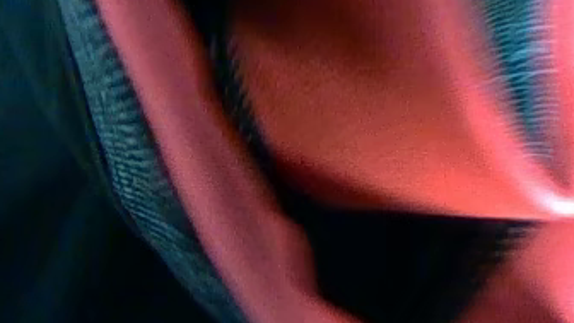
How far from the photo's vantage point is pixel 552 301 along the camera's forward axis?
3.44 inches

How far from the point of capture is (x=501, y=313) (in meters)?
0.088

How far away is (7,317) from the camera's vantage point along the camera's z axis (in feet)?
0.408

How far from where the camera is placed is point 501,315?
0.289 ft
